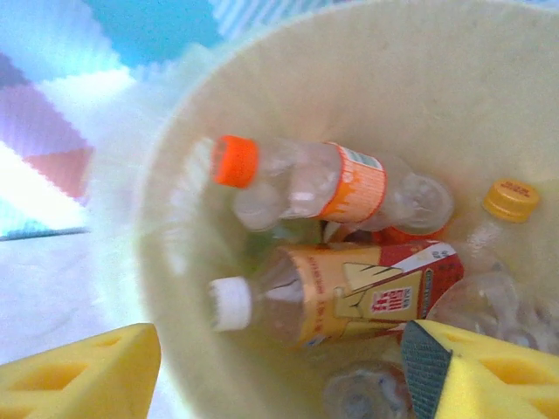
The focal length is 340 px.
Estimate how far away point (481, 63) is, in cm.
21.7
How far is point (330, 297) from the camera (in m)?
0.201
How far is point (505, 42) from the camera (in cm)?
20.3
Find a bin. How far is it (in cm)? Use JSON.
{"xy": [445, 85], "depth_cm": 23.6}
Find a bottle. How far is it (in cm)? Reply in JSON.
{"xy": [288, 179], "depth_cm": 22.9}
